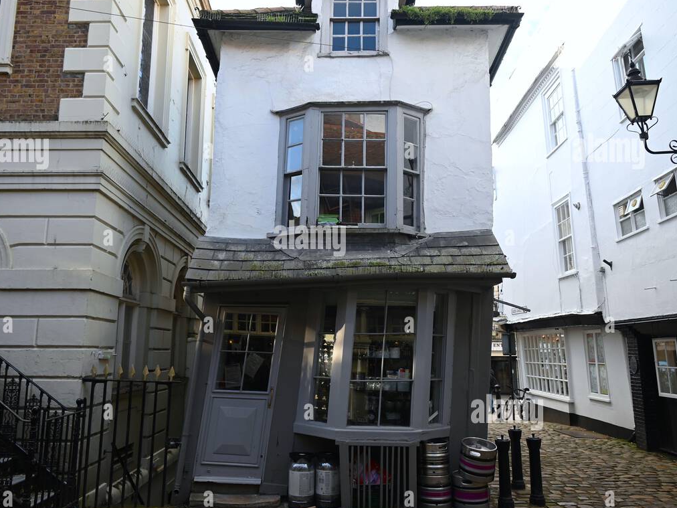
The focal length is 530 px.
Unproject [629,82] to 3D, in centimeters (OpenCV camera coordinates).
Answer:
(419, -247, 800)

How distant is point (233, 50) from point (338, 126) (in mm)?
2344

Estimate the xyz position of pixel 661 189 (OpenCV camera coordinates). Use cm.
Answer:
(614, -123, 1052)

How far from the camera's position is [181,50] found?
41.6ft

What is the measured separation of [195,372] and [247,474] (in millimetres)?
1683

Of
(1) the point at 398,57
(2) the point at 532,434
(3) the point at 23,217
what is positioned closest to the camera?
(3) the point at 23,217

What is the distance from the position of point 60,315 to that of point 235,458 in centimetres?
324

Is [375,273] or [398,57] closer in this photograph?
[375,273]

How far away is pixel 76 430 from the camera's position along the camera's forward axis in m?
6.68

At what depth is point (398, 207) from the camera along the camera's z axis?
8.27 m

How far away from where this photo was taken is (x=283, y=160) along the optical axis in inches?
342

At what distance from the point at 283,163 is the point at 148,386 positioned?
5135 millimetres

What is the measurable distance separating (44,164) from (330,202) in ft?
14.4

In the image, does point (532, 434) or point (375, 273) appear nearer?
point (375, 273)

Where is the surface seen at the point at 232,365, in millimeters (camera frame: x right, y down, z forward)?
(-1618, 1693, 7979)

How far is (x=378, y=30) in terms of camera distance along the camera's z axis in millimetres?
9339

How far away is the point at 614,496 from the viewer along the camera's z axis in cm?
764

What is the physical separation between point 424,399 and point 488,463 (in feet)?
3.72

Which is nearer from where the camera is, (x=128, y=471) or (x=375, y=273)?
(x=375, y=273)

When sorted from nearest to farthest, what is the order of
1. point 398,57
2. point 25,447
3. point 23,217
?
point 25,447, point 23,217, point 398,57

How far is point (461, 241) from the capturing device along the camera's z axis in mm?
8169

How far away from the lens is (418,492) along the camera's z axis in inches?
281

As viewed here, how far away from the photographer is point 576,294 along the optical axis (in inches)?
559
